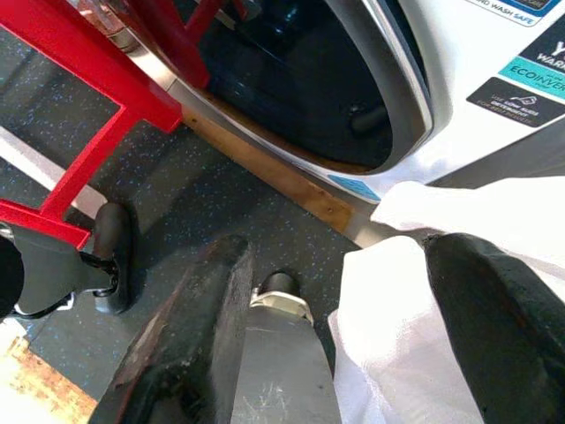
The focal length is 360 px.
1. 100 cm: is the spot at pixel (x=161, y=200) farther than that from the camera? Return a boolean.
False
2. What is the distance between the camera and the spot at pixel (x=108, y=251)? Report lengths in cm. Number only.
59.4
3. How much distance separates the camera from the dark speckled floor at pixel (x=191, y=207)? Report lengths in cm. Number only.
64.2
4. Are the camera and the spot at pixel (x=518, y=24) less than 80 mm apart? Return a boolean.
False
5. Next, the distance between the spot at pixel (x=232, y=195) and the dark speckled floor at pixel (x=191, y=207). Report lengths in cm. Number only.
7.8
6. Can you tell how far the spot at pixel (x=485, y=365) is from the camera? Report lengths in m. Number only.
0.074
